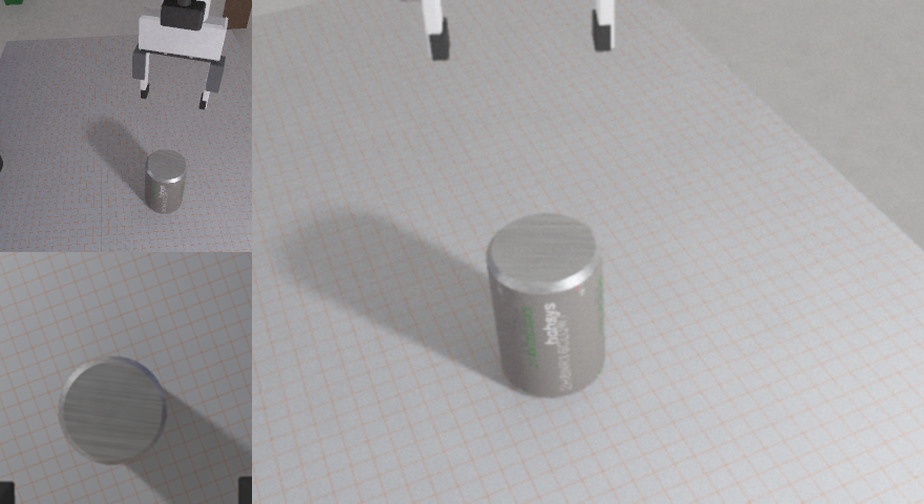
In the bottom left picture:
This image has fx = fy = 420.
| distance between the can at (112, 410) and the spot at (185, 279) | 6.7 in |
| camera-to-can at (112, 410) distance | 11.1 in |
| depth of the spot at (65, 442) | 15.3 in |
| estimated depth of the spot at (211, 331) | 15.5 in |
